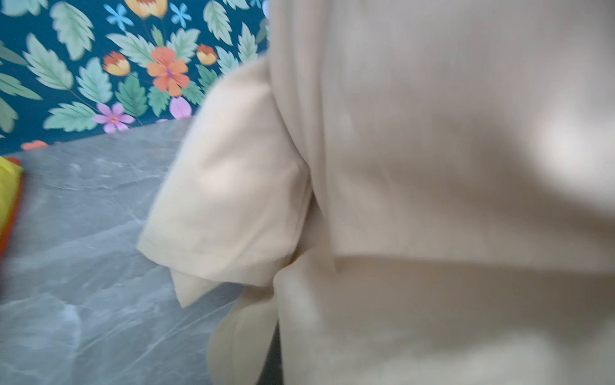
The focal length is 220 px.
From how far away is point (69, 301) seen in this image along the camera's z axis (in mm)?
222

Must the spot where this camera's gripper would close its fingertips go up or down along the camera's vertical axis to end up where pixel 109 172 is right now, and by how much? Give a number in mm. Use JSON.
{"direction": "up", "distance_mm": 85}

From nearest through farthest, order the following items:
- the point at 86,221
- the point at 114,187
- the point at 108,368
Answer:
1. the point at 108,368
2. the point at 86,221
3. the point at 114,187

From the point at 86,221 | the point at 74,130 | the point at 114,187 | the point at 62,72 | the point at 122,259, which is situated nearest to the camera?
the point at 122,259

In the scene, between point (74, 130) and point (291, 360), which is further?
point (74, 130)

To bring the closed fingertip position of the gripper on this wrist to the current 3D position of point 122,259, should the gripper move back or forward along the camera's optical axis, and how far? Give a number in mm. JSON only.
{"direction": "forward", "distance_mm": 160}

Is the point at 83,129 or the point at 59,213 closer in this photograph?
the point at 59,213

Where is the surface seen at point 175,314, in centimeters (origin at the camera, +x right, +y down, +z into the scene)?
(-12.2, 11.4, 22.0)

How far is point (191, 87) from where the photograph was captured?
0.463m

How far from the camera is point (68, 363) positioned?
190 mm

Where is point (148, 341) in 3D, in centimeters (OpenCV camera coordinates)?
(-13.9, 13.0, 20.4)

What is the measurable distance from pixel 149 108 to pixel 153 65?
80 millimetres

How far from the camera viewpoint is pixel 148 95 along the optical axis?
43.3 centimetres

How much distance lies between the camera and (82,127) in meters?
0.410

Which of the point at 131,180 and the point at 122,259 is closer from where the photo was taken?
the point at 122,259

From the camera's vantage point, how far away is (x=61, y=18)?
1.056 feet

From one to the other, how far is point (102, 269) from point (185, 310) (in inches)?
4.44

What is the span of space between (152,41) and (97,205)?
0.287 meters

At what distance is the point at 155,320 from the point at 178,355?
4.1 centimetres

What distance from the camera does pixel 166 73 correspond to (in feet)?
1.401

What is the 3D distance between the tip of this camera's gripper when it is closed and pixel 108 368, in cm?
21.1

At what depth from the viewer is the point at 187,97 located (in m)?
0.470

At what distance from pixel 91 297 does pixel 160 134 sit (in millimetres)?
284

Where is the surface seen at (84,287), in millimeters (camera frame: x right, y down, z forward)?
(-227, 93, 232)

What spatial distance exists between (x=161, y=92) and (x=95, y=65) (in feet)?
0.332

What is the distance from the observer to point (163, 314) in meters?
0.219

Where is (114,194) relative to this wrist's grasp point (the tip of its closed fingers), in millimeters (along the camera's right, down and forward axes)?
(-263, -52, 221)
